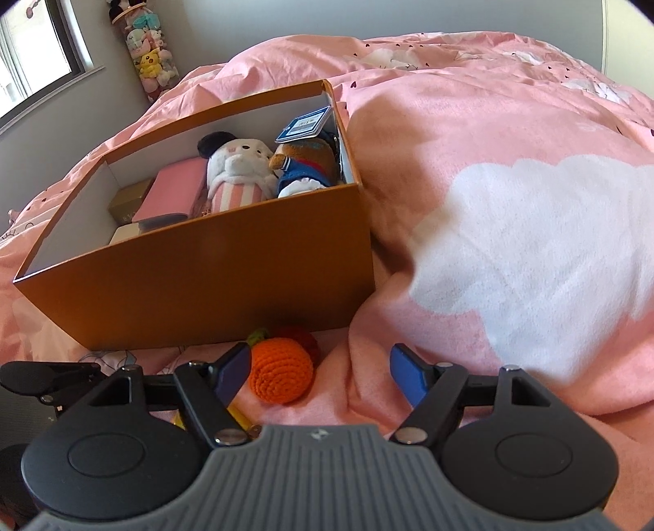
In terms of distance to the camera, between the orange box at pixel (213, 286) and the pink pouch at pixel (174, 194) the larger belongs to the pink pouch.
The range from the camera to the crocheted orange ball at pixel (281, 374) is 169 millimeters.
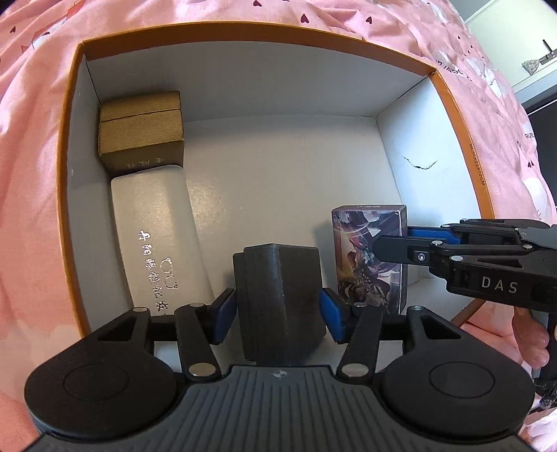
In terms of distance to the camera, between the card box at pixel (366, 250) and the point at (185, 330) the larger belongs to the card box at pixel (366, 250).
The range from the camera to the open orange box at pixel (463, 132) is 186 millimeters.
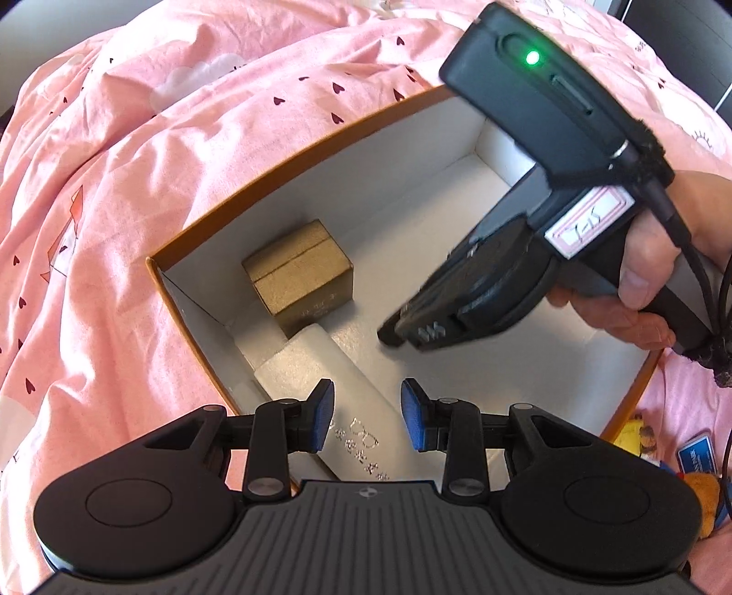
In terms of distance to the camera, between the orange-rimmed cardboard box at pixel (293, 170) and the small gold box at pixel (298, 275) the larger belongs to the small gold box.
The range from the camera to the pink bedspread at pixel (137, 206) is 242 millimeters.
